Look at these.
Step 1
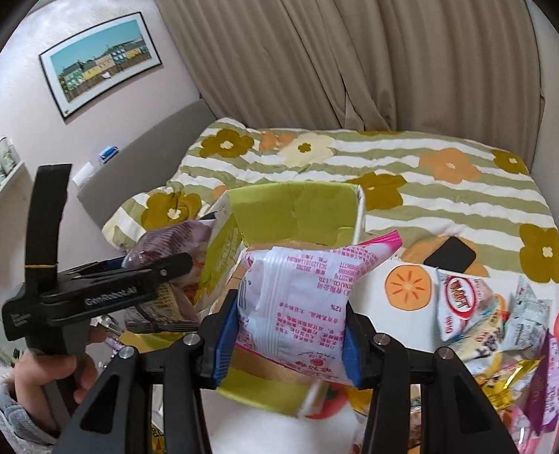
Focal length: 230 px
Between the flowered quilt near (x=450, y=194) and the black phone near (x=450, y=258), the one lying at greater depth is the flowered quilt.
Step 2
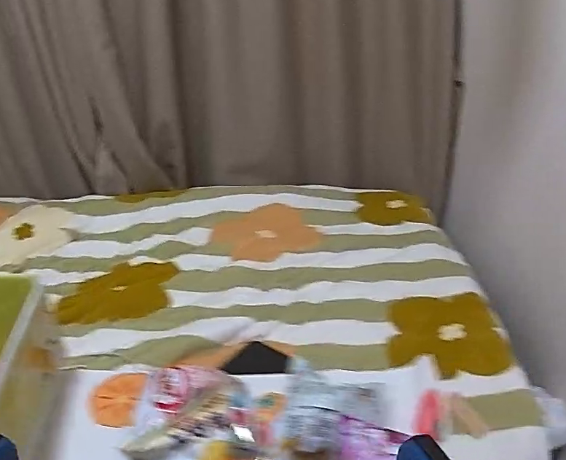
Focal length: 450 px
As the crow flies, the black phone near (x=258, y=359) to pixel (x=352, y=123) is 1006 mm.
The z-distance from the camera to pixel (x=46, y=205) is 1308 mm.
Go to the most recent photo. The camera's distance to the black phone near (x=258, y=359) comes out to 801 mm.
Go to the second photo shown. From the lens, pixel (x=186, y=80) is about 1438 mm away.
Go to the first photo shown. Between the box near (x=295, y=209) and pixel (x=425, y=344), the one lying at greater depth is the box near (x=295, y=209).
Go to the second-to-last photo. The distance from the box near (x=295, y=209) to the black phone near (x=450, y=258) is 476 mm.
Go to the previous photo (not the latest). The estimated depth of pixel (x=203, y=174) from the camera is 1080 mm.
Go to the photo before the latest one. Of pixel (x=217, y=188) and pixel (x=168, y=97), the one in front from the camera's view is pixel (x=217, y=188).
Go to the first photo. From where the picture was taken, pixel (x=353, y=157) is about 975 mm away.
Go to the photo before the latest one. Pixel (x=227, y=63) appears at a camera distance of 1215 mm.
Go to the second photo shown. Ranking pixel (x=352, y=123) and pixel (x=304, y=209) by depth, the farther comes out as pixel (x=352, y=123).
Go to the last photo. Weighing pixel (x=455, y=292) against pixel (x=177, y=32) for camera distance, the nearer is pixel (x=455, y=292).
